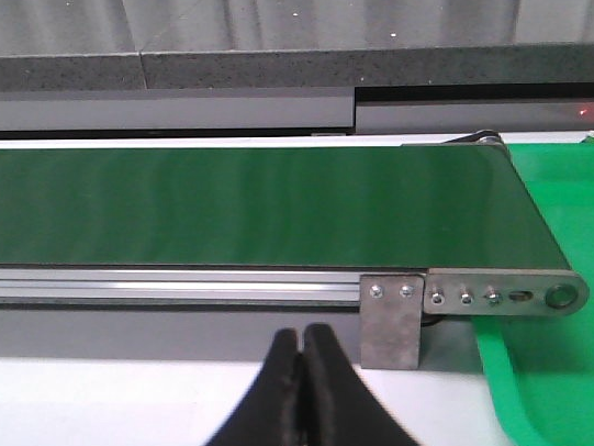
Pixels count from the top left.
whether the point at (377, 327) is farther from the viewer than the point at (440, 66)
(yes/no) no
how far away is the point at (340, 371) from the point at (141, 334)
Tell me briefly. It's about 0.283 metres.
How far away does the point at (340, 371) sit from the point where this was shot? Tell me briefly. Somewhere near 0.092 metres.
Which object, the point at (141, 334) or the point at (591, 71), has more distance to the camera? Tell me briefly. The point at (591, 71) is further away.
What's the z-distance of the point at (54, 113) from the camera? Tell me briefly. Estimated at 0.600 metres.
